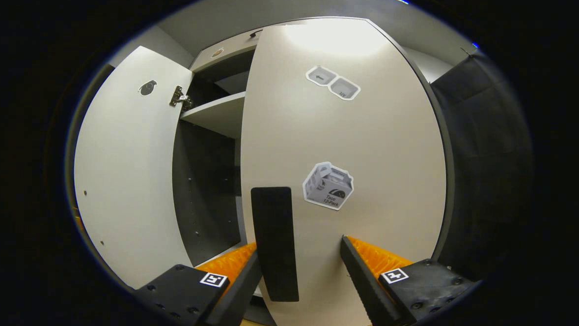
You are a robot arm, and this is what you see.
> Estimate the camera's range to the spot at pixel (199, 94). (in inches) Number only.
14.3
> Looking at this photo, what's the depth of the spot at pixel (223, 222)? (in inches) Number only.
17.8
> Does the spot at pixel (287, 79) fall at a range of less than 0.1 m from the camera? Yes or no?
no
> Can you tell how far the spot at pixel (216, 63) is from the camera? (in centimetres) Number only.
30.3
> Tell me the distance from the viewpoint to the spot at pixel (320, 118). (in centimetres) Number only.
15.0
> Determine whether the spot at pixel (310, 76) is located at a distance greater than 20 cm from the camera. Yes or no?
no
